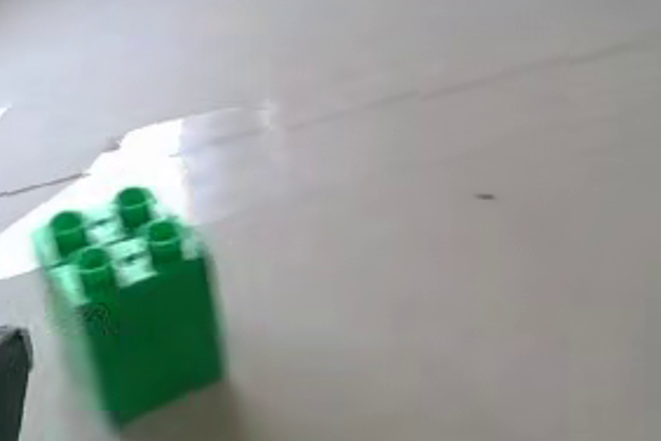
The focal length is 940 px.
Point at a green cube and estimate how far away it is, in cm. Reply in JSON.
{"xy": [125, 268], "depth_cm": 18.5}
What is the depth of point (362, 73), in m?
0.315
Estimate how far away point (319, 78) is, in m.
0.314
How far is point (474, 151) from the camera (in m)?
0.272
